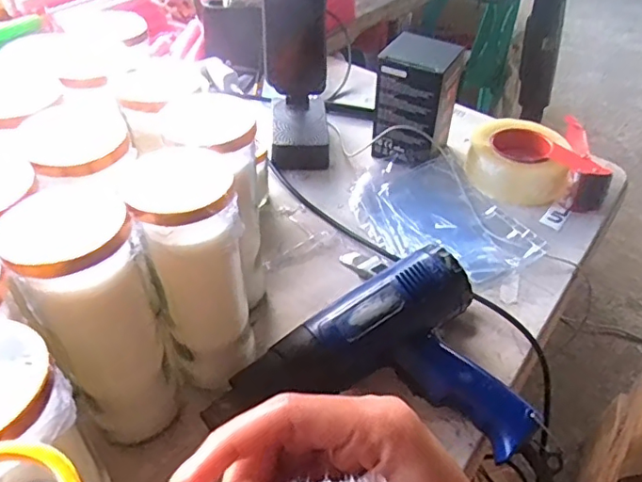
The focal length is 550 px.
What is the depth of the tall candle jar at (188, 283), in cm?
43.3
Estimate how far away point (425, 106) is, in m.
0.68
